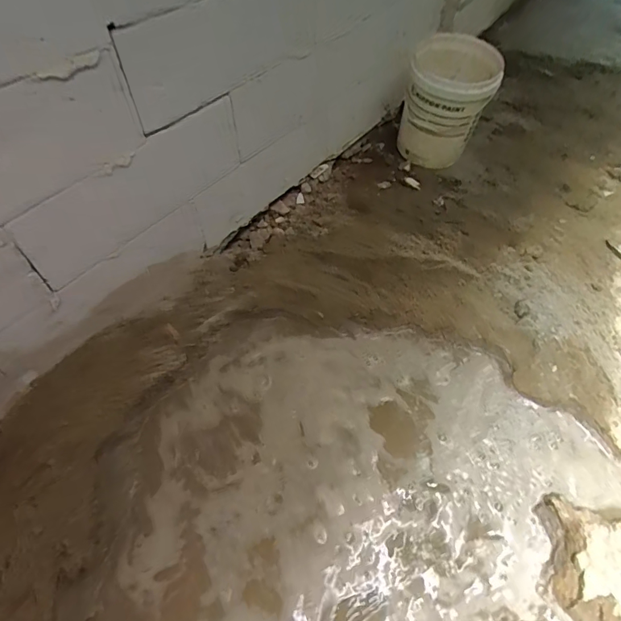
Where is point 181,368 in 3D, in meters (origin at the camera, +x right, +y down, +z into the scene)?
(-0.275, 0.125, 0.907)

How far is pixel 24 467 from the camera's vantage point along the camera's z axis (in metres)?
0.755

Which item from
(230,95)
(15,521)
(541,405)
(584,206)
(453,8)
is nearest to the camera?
(15,521)

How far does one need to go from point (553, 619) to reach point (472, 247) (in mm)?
992

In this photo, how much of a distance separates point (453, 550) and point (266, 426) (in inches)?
15.84

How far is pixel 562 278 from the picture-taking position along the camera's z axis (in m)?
1.254

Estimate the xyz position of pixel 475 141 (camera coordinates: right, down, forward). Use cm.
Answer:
(66.8, -68.4, 171.7)

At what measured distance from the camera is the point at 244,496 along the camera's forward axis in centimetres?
78.8

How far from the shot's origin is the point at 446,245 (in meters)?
1.325

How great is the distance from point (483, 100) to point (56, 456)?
152.3cm

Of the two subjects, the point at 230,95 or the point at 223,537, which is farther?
the point at 230,95

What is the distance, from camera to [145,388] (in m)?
0.863

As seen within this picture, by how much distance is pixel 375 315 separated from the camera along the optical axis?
0.994 meters

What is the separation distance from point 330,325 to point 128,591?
0.618 meters

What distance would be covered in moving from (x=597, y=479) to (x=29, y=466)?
1026 millimetres

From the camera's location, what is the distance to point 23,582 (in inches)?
25.40

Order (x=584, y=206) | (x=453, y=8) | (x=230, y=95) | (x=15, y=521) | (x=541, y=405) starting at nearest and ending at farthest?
(x=15, y=521), (x=541, y=405), (x=230, y=95), (x=584, y=206), (x=453, y=8)

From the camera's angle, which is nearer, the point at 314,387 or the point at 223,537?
the point at 223,537

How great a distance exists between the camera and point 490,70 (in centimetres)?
152.7

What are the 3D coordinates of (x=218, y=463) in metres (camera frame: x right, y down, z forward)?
(-0.178, 0.297, 0.824)

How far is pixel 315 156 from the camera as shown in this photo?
146.9cm

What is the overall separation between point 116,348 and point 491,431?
0.850m

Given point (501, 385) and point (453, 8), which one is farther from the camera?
point (453, 8)
